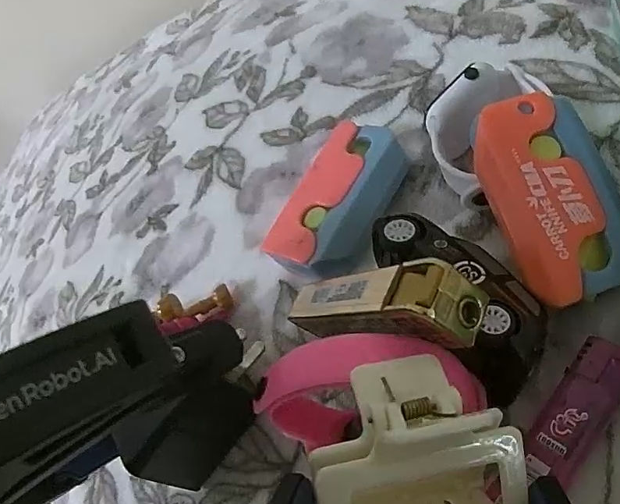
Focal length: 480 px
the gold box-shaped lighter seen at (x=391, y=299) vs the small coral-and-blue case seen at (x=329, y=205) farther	The small coral-and-blue case
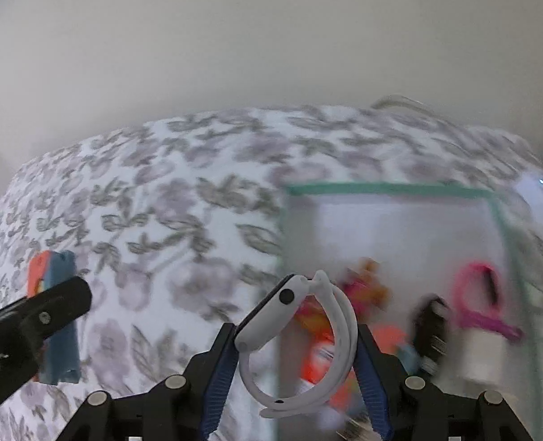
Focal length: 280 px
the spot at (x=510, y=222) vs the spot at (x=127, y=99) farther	The spot at (x=127, y=99)
